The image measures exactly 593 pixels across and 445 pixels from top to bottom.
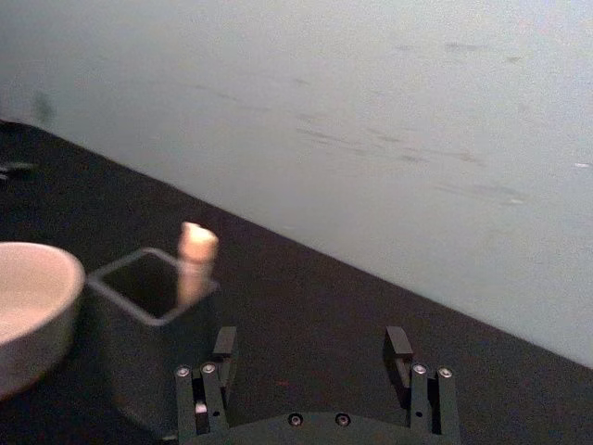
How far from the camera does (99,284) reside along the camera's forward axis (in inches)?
8.62

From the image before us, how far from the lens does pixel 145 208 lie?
55.2cm

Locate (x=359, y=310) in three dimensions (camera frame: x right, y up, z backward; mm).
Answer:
(76, -101, -423)

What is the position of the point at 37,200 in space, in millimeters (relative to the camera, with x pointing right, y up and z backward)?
(-376, 32, -530)

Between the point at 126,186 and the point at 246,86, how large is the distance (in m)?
0.269

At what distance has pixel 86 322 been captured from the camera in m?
0.349

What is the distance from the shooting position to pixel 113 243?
464 millimetres

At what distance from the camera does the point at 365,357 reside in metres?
0.362

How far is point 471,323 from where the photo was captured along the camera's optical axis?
0.435 m

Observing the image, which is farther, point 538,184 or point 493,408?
point 538,184

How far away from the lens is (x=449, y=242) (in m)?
0.433

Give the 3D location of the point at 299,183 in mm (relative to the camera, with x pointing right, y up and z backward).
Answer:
(7, 55, -509)

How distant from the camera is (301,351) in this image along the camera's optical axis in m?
0.356

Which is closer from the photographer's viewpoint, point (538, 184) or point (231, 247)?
point (538, 184)

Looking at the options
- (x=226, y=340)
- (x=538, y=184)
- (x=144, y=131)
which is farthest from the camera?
(x=144, y=131)

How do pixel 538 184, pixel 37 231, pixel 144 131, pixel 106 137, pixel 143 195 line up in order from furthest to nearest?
pixel 106 137 → pixel 144 131 → pixel 143 195 → pixel 37 231 → pixel 538 184

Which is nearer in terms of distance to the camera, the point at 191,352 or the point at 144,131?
the point at 191,352

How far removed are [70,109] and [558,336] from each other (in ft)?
2.870

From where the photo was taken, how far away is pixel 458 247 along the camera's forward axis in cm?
43.0

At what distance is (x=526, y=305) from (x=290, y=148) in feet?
1.132

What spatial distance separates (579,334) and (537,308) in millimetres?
48

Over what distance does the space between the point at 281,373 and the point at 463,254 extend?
0.254 meters

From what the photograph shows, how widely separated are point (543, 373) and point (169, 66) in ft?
2.055
